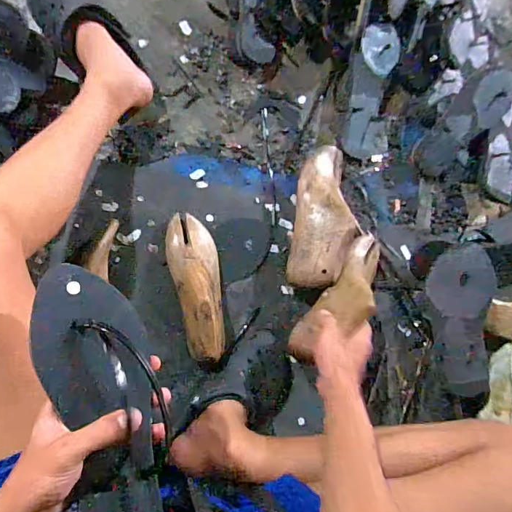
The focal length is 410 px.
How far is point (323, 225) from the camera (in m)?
0.634
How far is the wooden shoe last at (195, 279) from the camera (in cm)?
64.2
